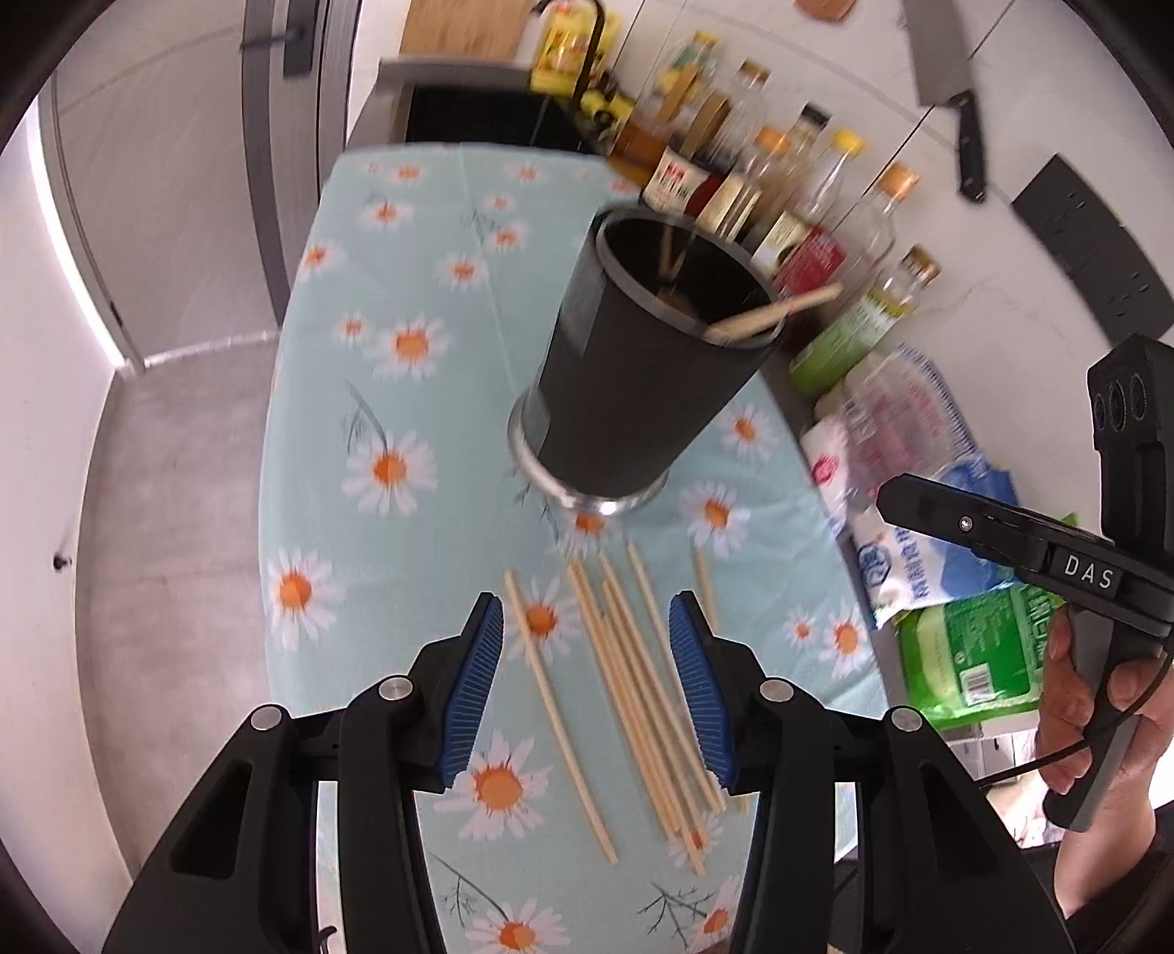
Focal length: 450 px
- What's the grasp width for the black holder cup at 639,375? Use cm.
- 9 centimeters
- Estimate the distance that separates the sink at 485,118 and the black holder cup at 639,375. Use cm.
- 96 centimeters
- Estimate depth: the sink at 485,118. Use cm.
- 72 centimeters
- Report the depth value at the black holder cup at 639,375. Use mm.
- 194 millimeters
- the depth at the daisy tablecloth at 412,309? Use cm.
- 33 centimeters
